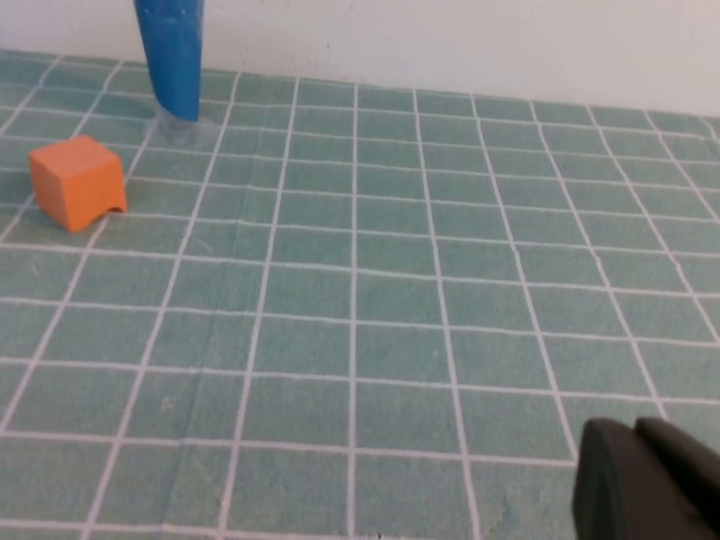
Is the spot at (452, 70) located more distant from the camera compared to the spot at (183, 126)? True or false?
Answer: true
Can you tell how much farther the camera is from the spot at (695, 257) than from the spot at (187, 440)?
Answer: 13.2 cm
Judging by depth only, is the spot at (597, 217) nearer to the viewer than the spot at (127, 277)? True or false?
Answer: false
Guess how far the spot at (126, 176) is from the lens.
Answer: 40.5 cm
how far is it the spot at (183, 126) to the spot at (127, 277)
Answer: 14.5 cm
